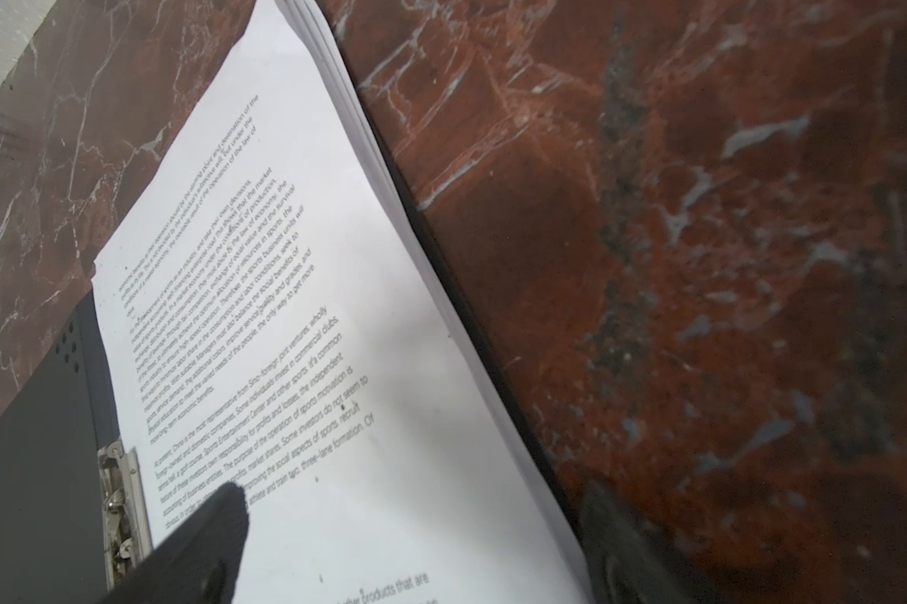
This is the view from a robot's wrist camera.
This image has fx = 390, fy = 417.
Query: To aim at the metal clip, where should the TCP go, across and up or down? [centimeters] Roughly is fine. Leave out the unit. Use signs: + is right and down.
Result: -15, 12
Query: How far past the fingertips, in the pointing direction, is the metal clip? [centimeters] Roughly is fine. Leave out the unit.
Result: 7
